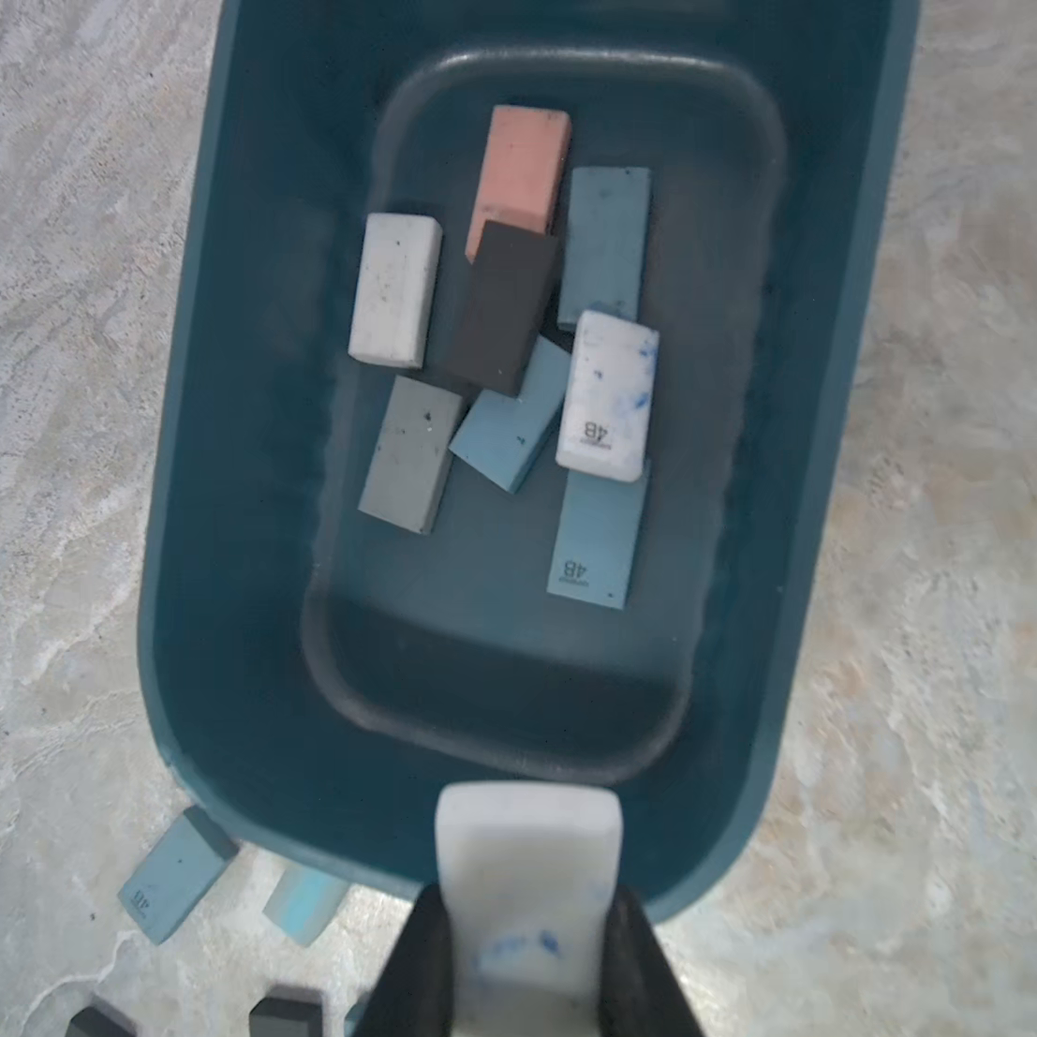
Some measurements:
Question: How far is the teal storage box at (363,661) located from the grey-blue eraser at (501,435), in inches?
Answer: 3

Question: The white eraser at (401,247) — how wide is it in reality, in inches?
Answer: 1

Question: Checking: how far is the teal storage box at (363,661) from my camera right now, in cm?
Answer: 22

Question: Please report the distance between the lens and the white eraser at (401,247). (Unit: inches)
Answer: 8

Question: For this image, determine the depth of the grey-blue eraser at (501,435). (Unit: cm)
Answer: 20

